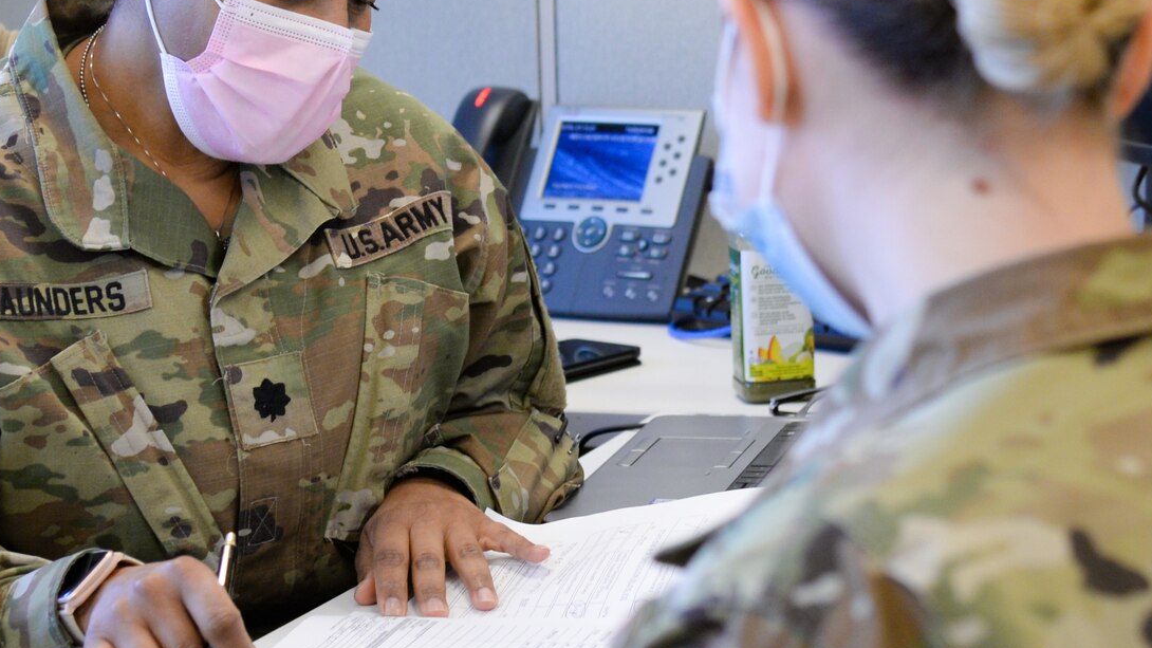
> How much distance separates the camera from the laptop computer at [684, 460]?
Somewhere near 1.81 metres.
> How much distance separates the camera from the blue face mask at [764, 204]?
Somewhere near 1.18 metres.
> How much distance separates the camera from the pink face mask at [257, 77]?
Somewhere near 1.64 metres.
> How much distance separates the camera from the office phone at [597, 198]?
Somewhere near 2.30 metres.
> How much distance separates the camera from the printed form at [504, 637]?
Somewhere near 1.51 metres.
